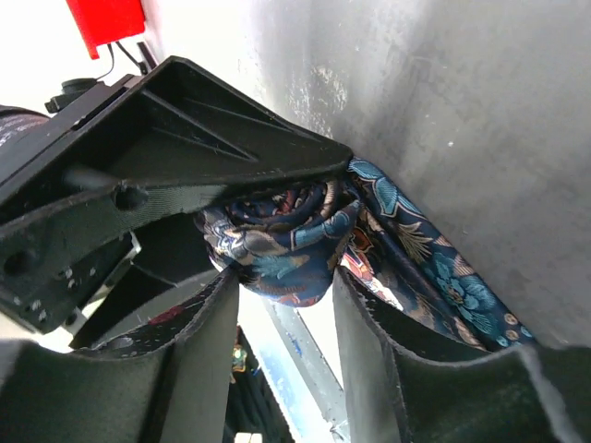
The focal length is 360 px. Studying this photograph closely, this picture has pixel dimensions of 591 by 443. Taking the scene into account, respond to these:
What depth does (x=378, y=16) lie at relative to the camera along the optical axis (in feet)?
0.332

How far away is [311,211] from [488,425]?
97 millimetres

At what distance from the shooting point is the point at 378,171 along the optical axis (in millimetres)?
129

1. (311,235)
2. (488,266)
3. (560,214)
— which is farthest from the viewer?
(311,235)

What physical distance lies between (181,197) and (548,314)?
0.108 metres

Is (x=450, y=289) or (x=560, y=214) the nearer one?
(x=560, y=214)

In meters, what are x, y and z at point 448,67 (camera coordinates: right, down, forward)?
(0.037, -0.038, 0.088)

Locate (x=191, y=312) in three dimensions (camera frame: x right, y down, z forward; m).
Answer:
(-0.027, 0.023, 0.094)

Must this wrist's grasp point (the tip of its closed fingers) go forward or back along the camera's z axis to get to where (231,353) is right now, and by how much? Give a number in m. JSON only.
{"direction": "back", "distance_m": 0.040}

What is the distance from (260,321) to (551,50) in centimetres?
49.4

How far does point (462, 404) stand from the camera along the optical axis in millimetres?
40

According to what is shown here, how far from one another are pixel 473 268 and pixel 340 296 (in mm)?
40

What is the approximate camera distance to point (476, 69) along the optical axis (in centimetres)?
8.1

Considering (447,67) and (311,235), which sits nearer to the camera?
(447,67)

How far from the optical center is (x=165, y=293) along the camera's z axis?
156mm

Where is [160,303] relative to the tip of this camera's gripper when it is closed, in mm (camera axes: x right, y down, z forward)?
(-55, 14, 7)

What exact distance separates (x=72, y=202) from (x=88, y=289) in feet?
0.201

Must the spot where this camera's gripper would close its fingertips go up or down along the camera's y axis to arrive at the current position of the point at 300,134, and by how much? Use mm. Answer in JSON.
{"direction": "up", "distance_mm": 55}

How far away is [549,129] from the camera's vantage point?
0.072m

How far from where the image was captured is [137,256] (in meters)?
0.164

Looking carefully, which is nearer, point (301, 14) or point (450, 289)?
point (450, 289)

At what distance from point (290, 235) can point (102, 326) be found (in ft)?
0.285

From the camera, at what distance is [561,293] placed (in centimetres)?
8.4

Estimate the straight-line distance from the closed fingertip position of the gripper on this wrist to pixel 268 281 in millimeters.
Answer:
19

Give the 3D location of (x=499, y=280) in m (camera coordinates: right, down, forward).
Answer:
(0.056, 0.015, 0.099)

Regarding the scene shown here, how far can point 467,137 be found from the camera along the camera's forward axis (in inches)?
3.56

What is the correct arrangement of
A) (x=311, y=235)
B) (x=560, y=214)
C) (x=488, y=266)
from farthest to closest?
1. (x=311, y=235)
2. (x=488, y=266)
3. (x=560, y=214)
